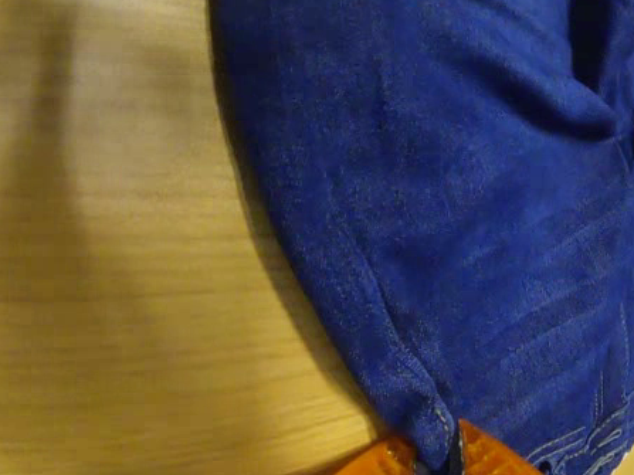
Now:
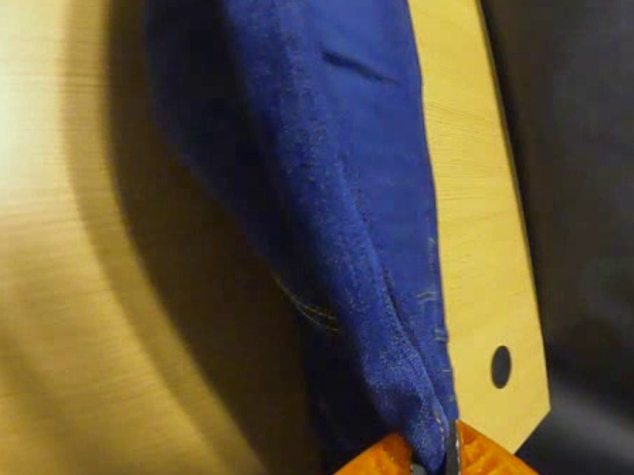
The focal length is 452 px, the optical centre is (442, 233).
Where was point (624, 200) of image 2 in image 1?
out of view
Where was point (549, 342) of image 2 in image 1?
out of view
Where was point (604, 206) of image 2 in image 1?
out of view
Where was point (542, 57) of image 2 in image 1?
out of view
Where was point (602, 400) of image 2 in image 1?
out of view
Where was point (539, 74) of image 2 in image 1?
out of view
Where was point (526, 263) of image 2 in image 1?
out of view
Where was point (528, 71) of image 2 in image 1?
out of view
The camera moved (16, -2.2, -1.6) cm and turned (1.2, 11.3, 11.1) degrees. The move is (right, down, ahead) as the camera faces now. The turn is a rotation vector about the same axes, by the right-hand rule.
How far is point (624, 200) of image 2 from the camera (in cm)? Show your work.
Same point in image 1: out of view, so can't triangulate
Estimated depth ~ 55.8 cm
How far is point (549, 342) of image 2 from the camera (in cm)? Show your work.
Same point in image 1: out of view, so can't triangulate
Estimated depth ~ 67.3 cm
